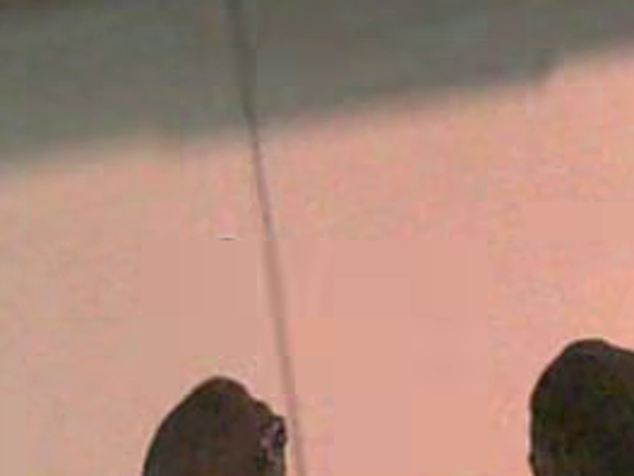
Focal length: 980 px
farther item, the spot at [575, 474] vs the spot at [536, 244] - the spot at [536, 244]
